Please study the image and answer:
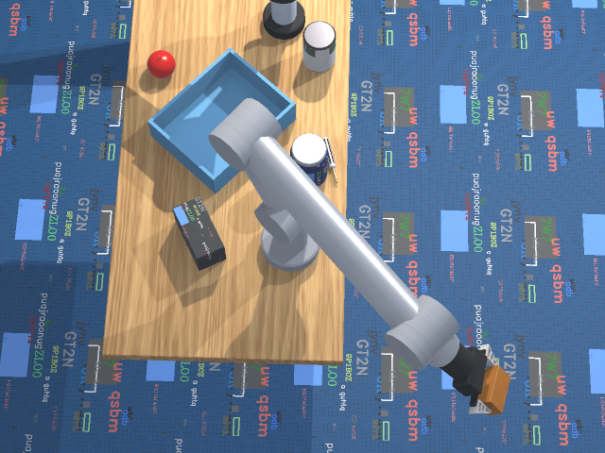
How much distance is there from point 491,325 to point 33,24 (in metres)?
1.63

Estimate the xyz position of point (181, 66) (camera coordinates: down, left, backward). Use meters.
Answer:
(-0.364, 0.274, -3.177)

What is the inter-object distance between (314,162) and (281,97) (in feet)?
0.69

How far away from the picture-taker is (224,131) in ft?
8.63

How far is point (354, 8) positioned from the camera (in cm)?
419.5

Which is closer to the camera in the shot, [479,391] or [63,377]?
[479,391]

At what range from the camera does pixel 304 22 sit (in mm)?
3204

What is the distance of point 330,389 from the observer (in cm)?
374.8

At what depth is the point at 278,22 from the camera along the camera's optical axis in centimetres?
317.0

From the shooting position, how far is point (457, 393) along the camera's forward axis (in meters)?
3.74

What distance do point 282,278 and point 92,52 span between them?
1444 millimetres

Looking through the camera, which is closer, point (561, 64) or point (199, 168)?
point (199, 168)

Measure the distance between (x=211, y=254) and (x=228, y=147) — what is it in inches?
14.67

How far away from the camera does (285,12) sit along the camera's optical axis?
123.08 inches

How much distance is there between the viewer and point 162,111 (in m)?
3.05

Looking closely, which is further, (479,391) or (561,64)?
(561,64)

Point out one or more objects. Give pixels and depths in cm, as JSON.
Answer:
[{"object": "box", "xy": [199, 233], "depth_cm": 294.2}, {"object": "bin", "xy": [210, 109], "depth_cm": 313.2}]

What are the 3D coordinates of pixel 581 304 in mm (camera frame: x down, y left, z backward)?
(214, -767, -3835)
